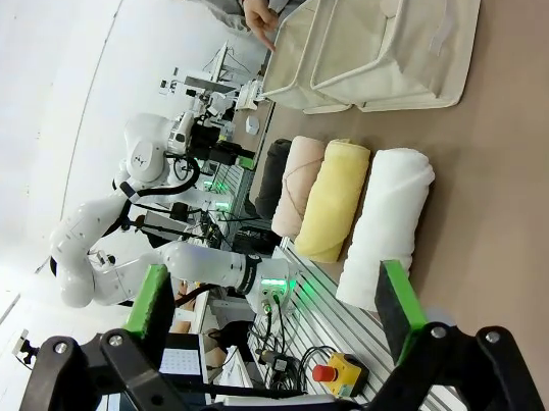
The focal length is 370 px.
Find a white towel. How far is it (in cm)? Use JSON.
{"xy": [402, 171], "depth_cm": 44.3}
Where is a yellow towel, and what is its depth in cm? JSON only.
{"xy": [335, 194], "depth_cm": 61.4}
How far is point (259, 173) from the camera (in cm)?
125.8
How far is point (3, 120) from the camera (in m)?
3.787
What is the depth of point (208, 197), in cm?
222.2
